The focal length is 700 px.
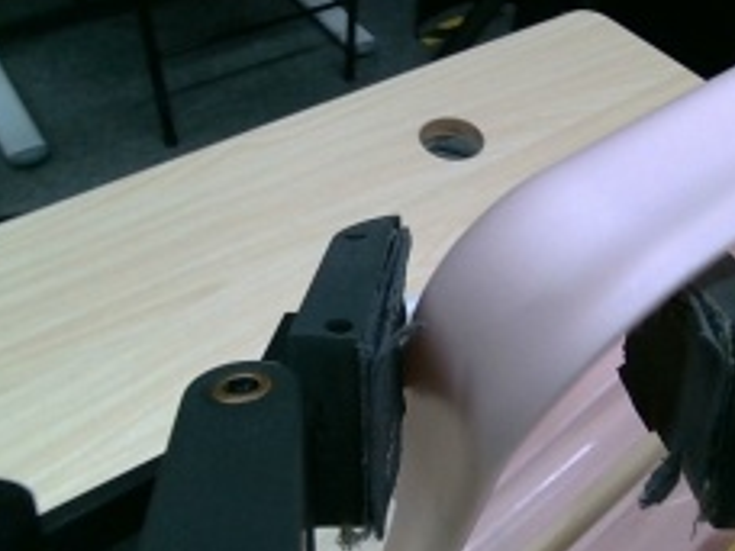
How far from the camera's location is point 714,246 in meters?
0.08

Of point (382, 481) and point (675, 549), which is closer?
point (382, 481)

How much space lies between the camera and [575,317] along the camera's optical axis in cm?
7.6

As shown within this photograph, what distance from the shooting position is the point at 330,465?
80 mm

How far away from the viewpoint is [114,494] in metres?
0.07

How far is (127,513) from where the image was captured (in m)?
0.07

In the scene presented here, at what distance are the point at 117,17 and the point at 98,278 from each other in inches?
58.73

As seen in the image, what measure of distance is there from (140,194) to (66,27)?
1.42 m

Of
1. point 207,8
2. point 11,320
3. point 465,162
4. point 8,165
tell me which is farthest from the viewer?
point 207,8

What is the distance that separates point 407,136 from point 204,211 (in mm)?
157

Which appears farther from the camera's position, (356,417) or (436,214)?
(436,214)

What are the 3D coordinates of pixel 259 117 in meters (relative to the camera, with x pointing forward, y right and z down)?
(1.512, -0.224, -0.336)

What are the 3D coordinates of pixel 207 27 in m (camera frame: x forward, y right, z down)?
(1.712, -0.377, -0.596)

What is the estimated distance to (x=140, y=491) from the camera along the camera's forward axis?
0.07m

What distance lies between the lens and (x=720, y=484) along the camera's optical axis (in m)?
0.07

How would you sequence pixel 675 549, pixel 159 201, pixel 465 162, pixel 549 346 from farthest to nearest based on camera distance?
pixel 465 162
pixel 159 201
pixel 675 549
pixel 549 346

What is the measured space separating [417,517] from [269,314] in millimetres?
310

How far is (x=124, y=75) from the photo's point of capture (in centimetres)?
158.2

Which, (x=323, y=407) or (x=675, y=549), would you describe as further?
(x=675, y=549)

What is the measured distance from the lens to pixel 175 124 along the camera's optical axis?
1.49 metres

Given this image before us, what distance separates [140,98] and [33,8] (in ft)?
1.44

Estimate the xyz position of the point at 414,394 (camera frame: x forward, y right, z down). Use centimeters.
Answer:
(9.7, 0.7, 1.6)

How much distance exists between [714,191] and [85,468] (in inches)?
13.55
